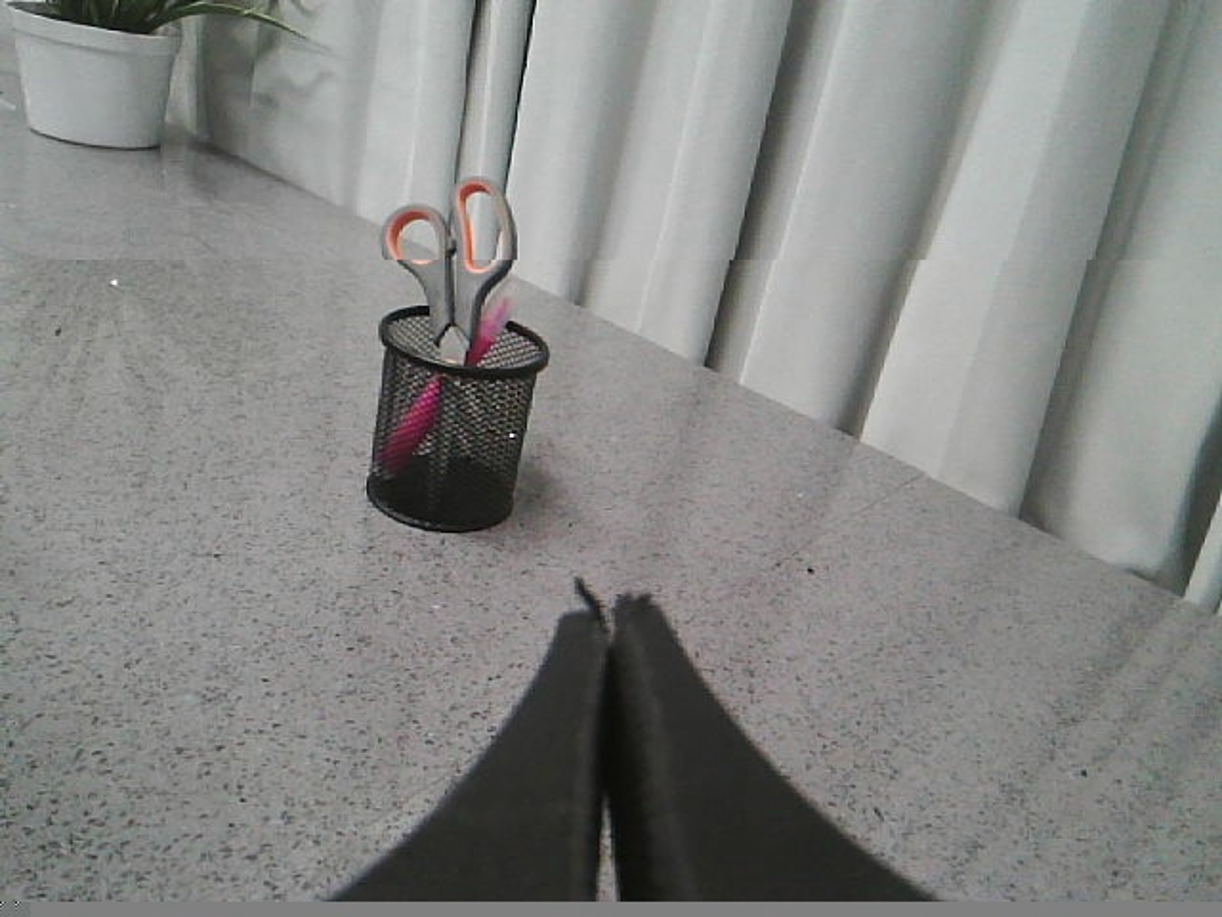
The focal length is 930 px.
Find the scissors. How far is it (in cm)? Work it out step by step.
Position in the image: (455, 281)
Edges: (423, 288), (514, 235)
Size in pixels = √((514 - 423)² + (288 - 235)²) = 105 px
True size ≈ 5.8 cm
Depth = focal length · true size / size in pixels = 930 · 5.8 / 105 = 51.4 cm
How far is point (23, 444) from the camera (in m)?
0.48
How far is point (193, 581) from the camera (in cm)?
41.5
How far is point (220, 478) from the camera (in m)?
0.49
